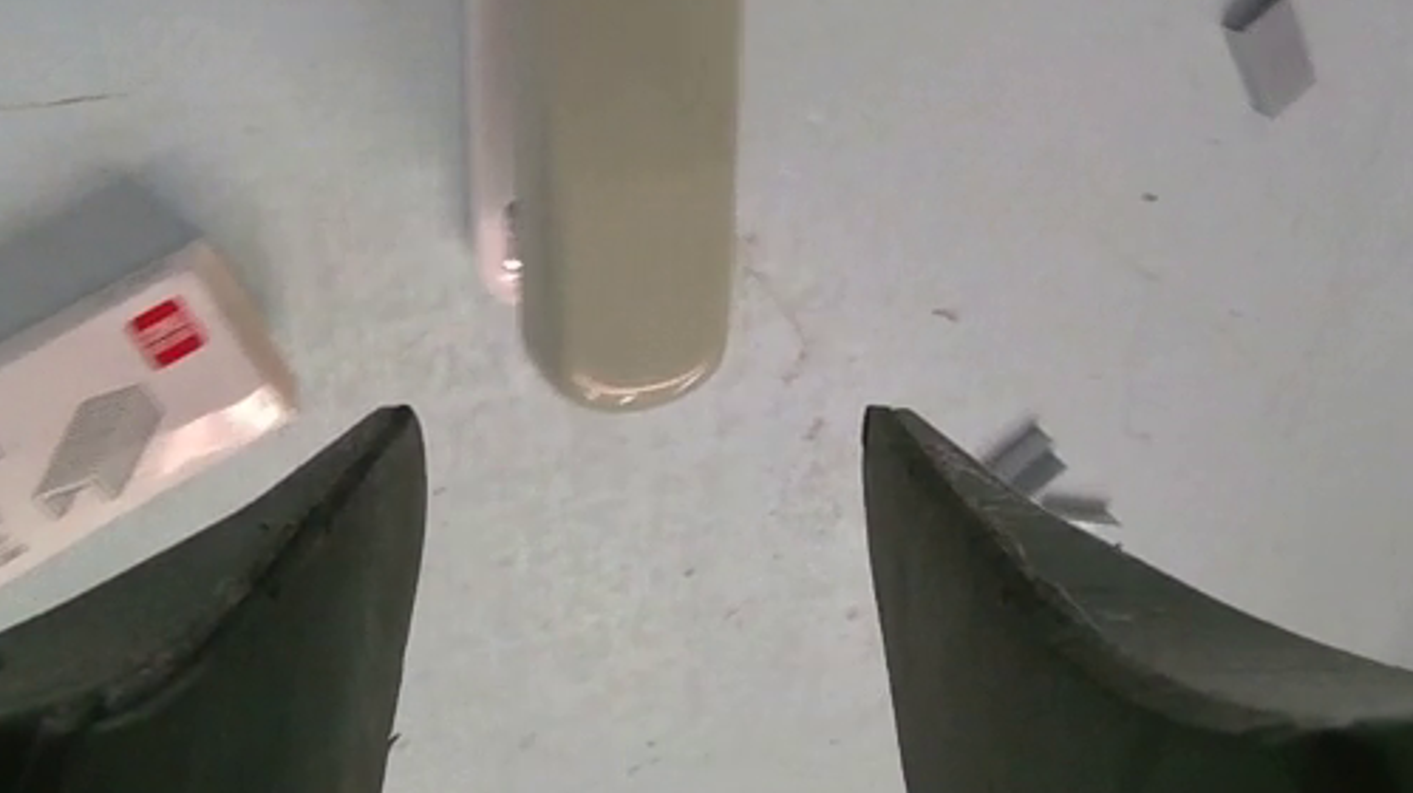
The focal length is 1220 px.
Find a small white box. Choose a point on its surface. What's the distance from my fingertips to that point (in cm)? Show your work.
Where the fingertips would meet: pixel (642, 433), depth ≈ 14.9 cm
Small white box: pixel (77, 417), depth ≈ 17.6 cm
Forward = object depth − fingertip depth = 17.6 − 14.9 = 2.7 cm
Right of the fingertips ≈ -8.2 cm
Down from the fingertips ≈ 0.1 cm
Total distance = √(forward² + right² + down²) = √(2.7² + (-8.2)² + 0.1²) = 8.6 cm
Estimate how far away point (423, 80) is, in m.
0.193
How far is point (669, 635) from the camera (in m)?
0.279
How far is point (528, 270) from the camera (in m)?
0.170
